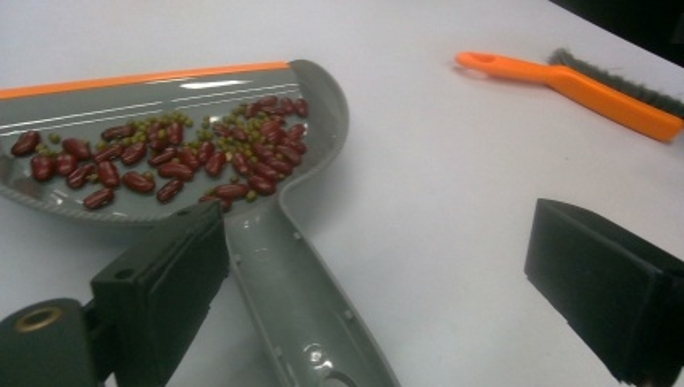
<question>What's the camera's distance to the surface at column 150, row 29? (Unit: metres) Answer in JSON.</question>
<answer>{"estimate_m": 0.267}</answer>
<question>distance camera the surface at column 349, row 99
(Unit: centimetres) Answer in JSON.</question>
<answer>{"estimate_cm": 25.8}</answer>
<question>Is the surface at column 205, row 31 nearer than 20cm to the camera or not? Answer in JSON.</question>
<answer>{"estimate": false}</answer>
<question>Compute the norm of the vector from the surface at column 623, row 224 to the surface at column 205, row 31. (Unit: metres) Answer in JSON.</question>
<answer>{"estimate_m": 0.334}</answer>
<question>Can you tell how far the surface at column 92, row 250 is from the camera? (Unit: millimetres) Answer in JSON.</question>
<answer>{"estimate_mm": 144}</answer>
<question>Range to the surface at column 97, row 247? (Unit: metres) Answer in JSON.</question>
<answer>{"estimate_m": 0.145}</answer>
